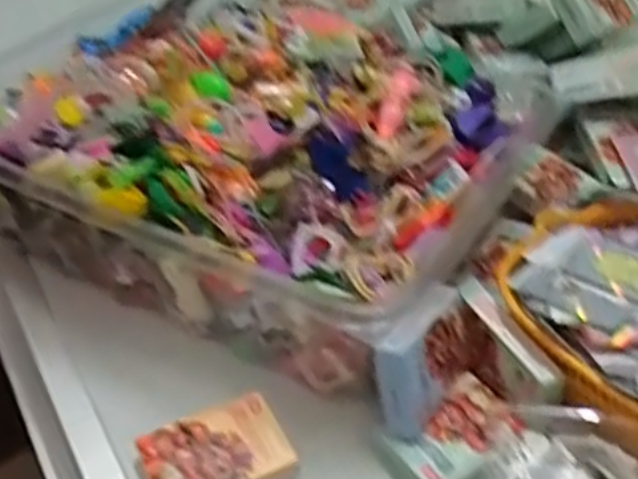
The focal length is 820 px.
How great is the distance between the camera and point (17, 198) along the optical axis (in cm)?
61.1

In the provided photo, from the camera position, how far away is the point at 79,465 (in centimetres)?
82.8

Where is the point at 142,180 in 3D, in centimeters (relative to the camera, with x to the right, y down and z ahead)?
(-12.1, -4.1, 56.6)

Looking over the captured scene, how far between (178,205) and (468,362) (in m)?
0.24

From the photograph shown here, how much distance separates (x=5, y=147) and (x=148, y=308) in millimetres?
163

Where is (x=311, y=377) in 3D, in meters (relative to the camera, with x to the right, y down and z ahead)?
(-0.005, 0.101, 0.600)

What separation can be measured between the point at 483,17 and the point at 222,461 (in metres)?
0.55

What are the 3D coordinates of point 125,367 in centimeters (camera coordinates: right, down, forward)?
(-16.7, 11.1, 71.0)

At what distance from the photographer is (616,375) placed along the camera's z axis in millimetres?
512

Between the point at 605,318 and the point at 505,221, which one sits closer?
the point at 605,318

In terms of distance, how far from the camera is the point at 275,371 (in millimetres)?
621

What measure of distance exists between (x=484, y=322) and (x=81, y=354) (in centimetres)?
36.8

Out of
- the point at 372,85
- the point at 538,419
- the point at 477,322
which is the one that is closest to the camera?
the point at 538,419

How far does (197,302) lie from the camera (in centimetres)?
61.2

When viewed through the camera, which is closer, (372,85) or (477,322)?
(477,322)

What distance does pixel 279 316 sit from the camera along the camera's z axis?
0.57 meters

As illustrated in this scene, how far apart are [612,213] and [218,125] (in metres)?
0.32

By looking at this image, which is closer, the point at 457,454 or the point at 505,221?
the point at 457,454

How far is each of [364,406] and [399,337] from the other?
86 mm

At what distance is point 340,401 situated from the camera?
0.60 meters

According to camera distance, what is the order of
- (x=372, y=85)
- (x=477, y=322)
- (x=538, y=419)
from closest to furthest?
(x=538, y=419), (x=477, y=322), (x=372, y=85)

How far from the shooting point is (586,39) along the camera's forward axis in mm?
793

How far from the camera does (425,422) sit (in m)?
0.55
